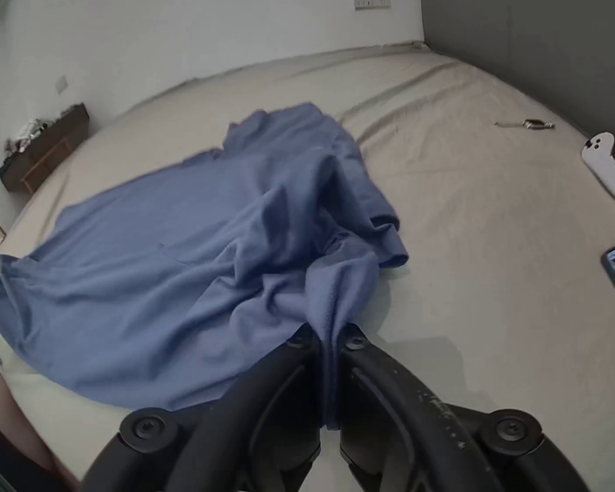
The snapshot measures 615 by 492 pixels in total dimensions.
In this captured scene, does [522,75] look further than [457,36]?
No

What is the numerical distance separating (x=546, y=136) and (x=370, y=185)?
0.338 meters

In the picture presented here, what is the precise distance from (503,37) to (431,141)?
0.489m

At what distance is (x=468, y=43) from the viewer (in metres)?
0.496

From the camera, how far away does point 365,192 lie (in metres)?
0.215

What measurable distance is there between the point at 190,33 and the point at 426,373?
1.576 meters

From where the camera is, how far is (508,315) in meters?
0.135

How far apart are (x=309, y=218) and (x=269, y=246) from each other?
3.2 cm

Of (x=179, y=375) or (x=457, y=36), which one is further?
(x=457, y=36)

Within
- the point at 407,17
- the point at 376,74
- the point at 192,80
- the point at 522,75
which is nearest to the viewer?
the point at 522,75

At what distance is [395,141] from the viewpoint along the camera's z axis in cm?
29.4

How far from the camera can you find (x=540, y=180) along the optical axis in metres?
0.197

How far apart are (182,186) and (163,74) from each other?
4.478ft

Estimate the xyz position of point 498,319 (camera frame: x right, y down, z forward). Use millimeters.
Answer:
(130, 56, 137)

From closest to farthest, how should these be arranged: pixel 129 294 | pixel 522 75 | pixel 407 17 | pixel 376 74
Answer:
pixel 129 294 < pixel 522 75 < pixel 376 74 < pixel 407 17

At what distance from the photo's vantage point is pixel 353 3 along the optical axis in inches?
30.78

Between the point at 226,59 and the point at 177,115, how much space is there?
680 mm

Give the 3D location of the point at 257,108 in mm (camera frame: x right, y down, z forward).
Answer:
(-121, -304, 499)

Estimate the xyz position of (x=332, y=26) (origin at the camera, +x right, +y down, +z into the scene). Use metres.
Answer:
(0.088, -1.050, 0.884)

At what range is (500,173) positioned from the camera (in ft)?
0.716

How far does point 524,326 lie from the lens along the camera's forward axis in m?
0.126

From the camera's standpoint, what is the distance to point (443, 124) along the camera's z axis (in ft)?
0.997

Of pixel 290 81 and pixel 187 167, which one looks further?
pixel 290 81
